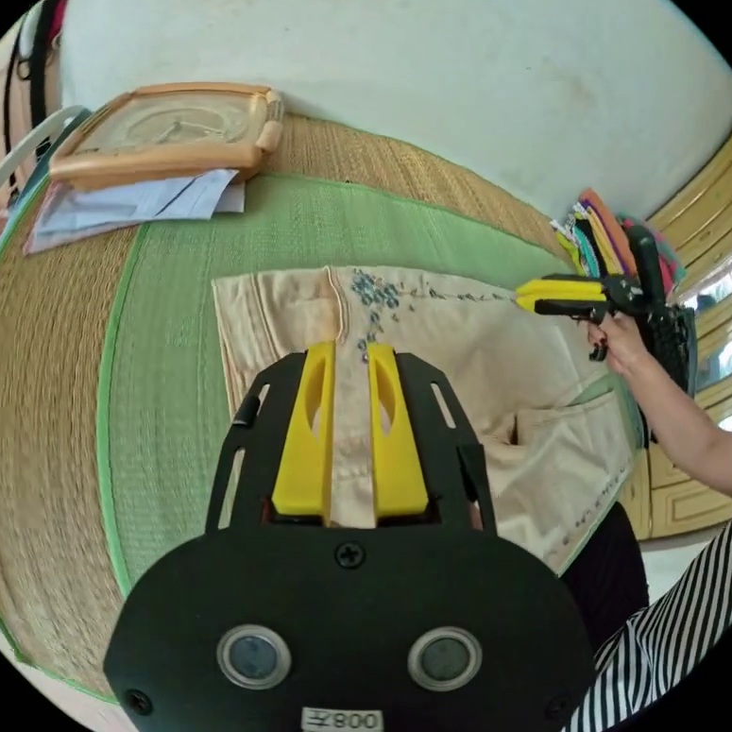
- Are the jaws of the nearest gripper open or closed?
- Open, with a gap between them
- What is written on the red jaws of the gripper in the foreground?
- The jaws of the gripper in the foreground are yellow, not red, and no writing is visible on them.
- I'd like to know how much farther point [516, 275] is than point [383, 329] from where the camera is. Answer in centimeters. Answer in JSON.
- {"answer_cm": 19.2}
- How far would I have to move to get from point [200, 219] to point [516, 275] in a straight line? Answer in centimeters. Answer in JSON.
- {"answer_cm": 52.9}
- Please tell me the depth of the green mat at [176, 347] as seen from the camera. Answer in centimeters. Answer in JSON.
- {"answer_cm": 18.8}
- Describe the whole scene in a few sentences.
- A pair of cream trousers with a floral design lies on a green and tan woven mat next to a pale wall. A person in a striped garment holds a black and yellow gripper over the trousers, and a similar gripper is in the foreground. A wood-framed object resting on papers and a stack of colourful cloth-like items are near the wall.
- Report the point-to-point distance between the green mat at [176, 347] and point [383, 329]. Answer in centimeters. Answer in JSON.
- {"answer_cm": 19.4}
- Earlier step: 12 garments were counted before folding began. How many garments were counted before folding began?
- 12 garments were counted before folding began.
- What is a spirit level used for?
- A spirit level is used to check whether a surface is perfectly horizontal or vertical.
